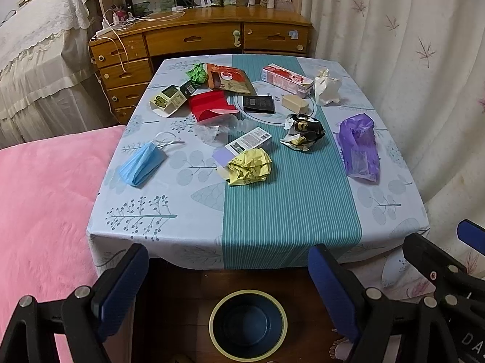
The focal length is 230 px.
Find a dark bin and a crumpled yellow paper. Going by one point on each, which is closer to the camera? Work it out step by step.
Dark bin: pixel (247, 323), depth: about 76.8 cm
Crumpled yellow paper: pixel (250, 167), depth: about 33.7 cm
Depths: 33.7 < 76.8
Closer: crumpled yellow paper
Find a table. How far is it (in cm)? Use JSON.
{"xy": [263, 225], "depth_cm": 33.0}
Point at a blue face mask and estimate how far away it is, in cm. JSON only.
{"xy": [142, 166], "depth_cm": 37.5}
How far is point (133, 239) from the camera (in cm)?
32.7
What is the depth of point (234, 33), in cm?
88.5
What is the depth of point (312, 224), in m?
0.325
